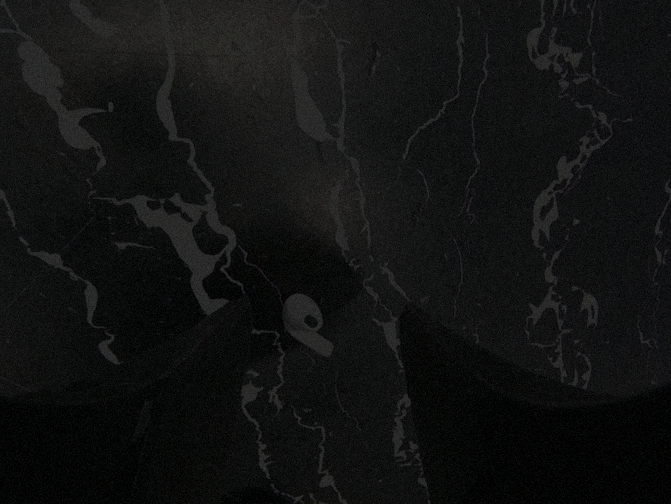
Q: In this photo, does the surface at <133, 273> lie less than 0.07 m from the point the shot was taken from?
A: No
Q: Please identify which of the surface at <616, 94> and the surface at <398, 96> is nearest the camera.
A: The surface at <398, 96>
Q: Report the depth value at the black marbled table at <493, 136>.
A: 0.167 m
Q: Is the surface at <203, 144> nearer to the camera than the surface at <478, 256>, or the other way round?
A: The surface at <203, 144>
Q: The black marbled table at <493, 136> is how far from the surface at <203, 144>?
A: 0.115 m
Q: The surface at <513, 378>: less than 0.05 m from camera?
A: No
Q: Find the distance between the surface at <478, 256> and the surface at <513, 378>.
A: 0.116 m
